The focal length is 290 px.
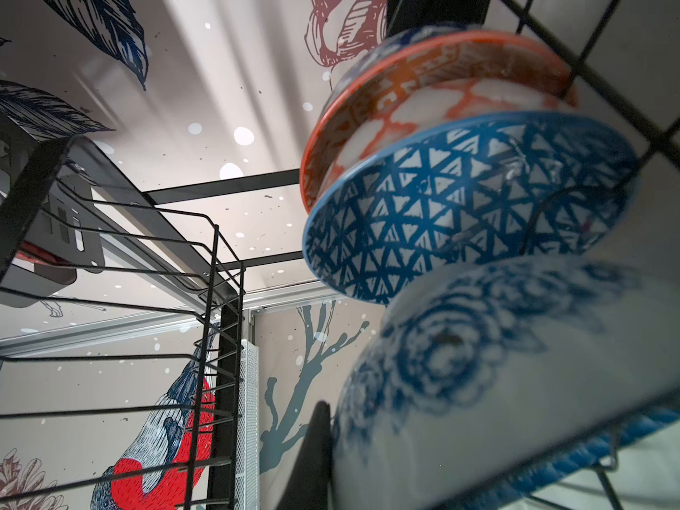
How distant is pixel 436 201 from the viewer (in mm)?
155

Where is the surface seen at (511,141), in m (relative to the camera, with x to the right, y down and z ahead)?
(0.073, -0.045, 0.121)

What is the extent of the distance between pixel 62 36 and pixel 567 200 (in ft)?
1.215

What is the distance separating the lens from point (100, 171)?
0.534 feet

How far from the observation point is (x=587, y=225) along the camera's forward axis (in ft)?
0.364

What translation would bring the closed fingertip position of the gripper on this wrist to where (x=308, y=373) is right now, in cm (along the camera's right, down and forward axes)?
(-6.6, 18.7, 52.1)

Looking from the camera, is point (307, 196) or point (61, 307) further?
point (61, 307)

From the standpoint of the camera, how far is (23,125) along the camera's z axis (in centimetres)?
28.9

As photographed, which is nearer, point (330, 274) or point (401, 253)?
point (330, 274)

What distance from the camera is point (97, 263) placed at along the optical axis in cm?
24.8

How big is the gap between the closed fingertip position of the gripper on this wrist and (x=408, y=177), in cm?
10.7

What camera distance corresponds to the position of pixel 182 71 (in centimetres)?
26.5

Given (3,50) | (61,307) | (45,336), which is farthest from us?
(45,336)

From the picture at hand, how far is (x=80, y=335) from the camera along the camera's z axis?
66.7 cm

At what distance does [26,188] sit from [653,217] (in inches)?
9.26

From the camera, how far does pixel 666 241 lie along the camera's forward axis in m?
0.081

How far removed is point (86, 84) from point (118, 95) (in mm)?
24

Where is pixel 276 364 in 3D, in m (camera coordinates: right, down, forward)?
(-0.139, 0.224, 0.628)

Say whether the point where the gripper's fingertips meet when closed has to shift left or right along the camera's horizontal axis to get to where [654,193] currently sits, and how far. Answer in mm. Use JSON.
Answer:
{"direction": "right", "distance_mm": 90}

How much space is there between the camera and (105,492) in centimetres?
55.8

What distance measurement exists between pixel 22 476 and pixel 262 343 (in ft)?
1.699

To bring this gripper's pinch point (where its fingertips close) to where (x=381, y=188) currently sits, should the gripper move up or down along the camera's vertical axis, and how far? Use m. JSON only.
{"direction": "up", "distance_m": 0.081}

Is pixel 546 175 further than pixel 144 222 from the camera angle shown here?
No

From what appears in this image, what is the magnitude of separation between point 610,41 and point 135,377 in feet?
2.738

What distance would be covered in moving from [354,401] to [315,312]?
23.87 inches

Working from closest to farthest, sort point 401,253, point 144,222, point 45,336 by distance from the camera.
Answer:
point 401,253, point 144,222, point 45,336

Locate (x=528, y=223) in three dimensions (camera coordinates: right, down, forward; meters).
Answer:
(0.090, -0.014, 0.136)
